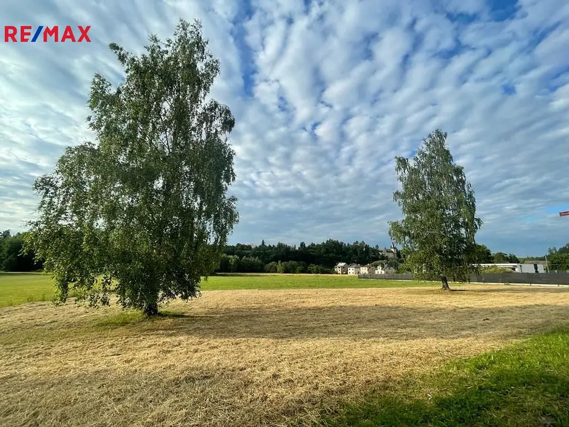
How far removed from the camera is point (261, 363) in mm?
6637

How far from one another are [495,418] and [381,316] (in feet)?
32.7

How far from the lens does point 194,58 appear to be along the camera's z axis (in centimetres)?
1405

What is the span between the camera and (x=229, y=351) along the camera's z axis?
7.79 meters

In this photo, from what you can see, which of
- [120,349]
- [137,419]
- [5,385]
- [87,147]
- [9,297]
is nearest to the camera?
[137,419]

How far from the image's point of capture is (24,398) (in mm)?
5004

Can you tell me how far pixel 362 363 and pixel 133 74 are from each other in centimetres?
1344

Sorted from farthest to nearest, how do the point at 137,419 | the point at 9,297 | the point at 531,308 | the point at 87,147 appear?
the point at 9,297 > the point at 531,308 > the point at 87,147 > the point at 137,419

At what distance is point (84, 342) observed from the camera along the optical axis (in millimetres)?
9297

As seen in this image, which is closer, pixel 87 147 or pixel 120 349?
pixel 120 349

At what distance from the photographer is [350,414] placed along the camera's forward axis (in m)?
4.08

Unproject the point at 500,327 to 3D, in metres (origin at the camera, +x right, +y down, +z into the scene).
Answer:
(7.03, 3.72, 10.09)

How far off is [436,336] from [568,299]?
617 inches

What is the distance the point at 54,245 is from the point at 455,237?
27.2 meters

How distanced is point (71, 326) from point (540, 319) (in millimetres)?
17667

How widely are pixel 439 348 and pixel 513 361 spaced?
5.62 feet

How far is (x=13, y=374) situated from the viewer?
639 centimetres

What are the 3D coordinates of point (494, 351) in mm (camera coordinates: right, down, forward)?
(4694, 3084, 6941)

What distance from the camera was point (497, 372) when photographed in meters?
5.35

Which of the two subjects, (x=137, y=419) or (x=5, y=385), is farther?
(x=5, y=385)

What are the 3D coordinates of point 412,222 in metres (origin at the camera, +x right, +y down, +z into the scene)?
(11.21, 0.82, 27.12)

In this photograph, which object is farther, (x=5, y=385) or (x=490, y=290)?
(x=490, y=290)

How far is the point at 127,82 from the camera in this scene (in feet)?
42.3
